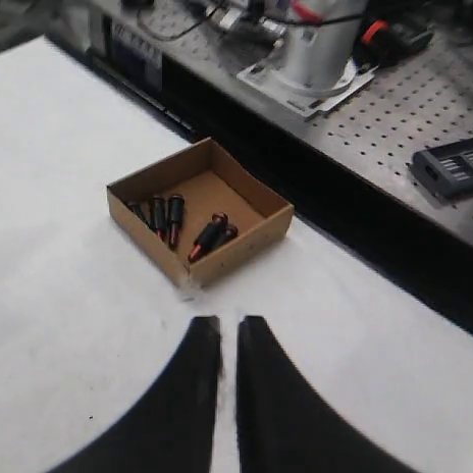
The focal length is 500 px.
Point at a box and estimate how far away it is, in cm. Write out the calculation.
Location: (213, 182)
Edges: (140, 248), (249, 175)
Span in the image = √((249 − 140)² + (248 − 175)²) = 131 px
True span ≈ 15.5 cm
Depth = focal length × true span ÷ span in the image = 500 × 15.5 ÷ 131 = 59.2 cm
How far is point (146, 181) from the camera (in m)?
0.580
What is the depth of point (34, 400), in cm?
43.6
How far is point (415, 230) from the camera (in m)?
0.563
